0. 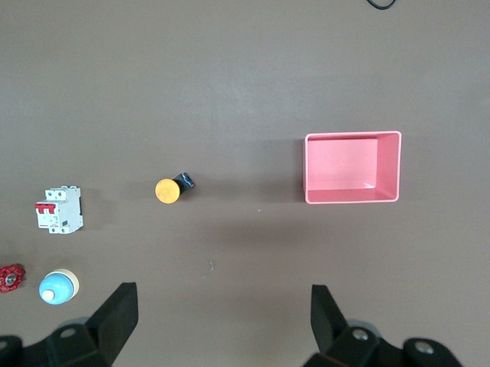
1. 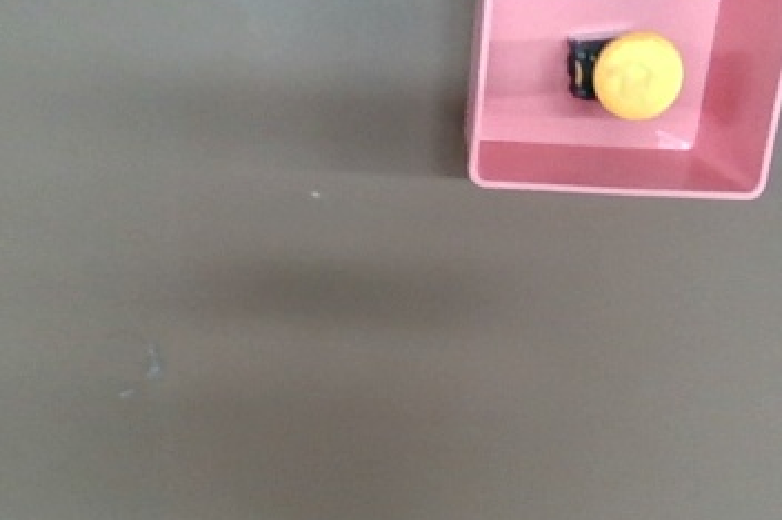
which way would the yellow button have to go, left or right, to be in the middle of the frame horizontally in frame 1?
Left
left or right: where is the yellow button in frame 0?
Left
